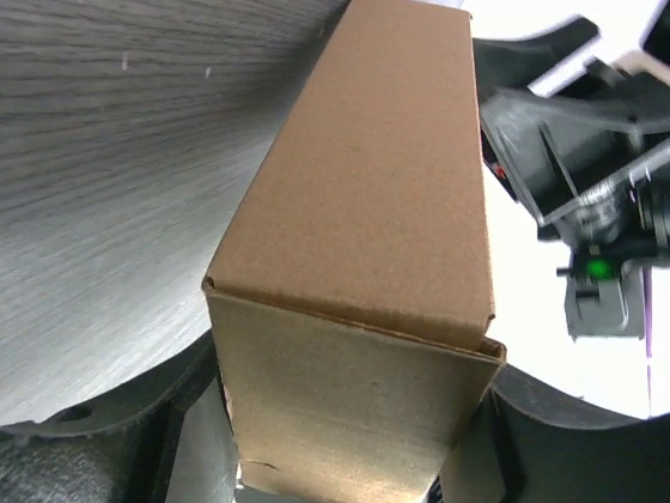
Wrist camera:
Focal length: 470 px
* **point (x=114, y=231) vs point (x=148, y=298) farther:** point (x=148, y=298)
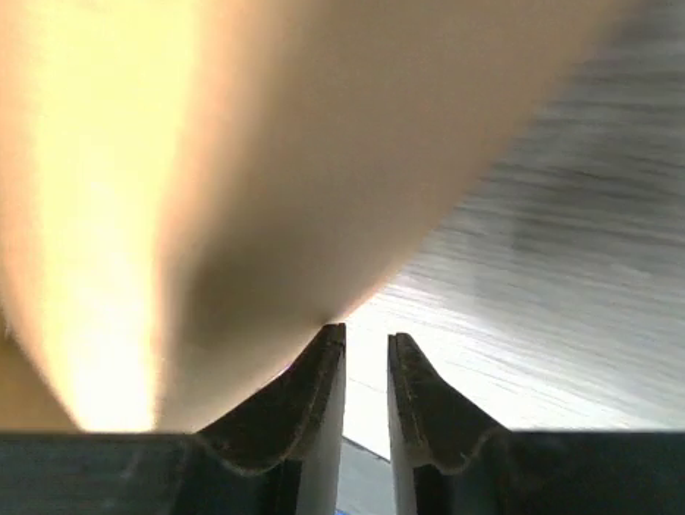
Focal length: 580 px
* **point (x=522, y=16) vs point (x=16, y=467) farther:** point (x=522, y=16)
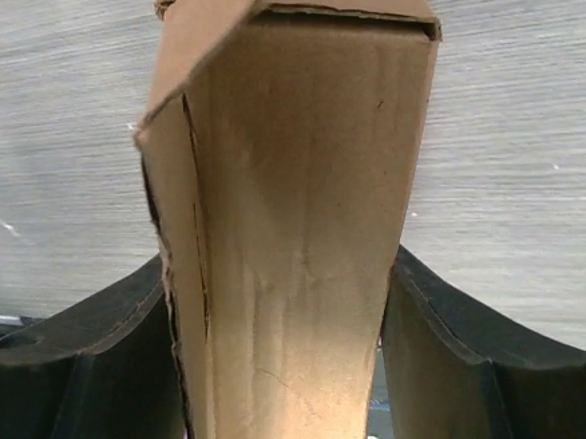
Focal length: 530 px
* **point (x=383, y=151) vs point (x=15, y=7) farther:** point (x=15, y=7)
